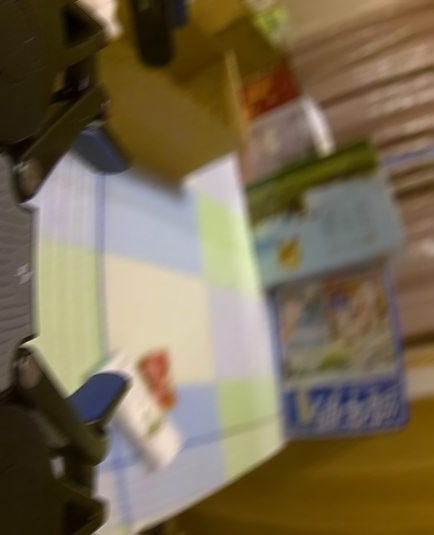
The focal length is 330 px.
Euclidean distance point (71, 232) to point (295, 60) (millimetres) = 1981
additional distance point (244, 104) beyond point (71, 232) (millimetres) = 356
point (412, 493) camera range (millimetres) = 458
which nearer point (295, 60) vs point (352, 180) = point (352, 180)
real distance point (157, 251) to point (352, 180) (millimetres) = 343
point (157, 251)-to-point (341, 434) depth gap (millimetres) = 69
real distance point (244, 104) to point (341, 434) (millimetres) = 685
